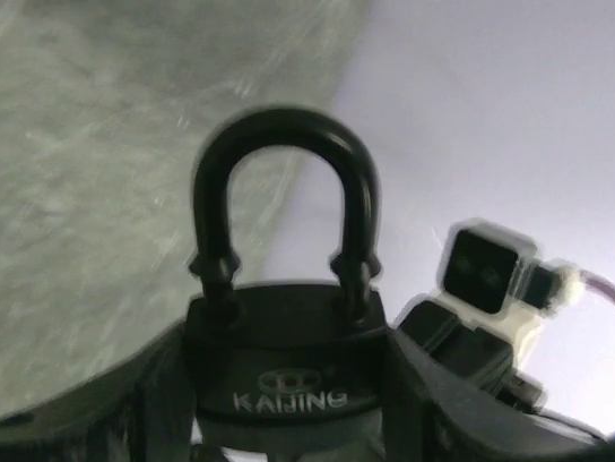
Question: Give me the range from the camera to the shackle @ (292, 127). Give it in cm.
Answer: 9.6 cm

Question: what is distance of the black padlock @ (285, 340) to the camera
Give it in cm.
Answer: 11.9 cm

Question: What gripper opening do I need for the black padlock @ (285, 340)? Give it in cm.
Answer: 4.2 cm

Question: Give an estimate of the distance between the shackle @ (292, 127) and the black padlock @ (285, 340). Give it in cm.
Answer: 5.0 cm

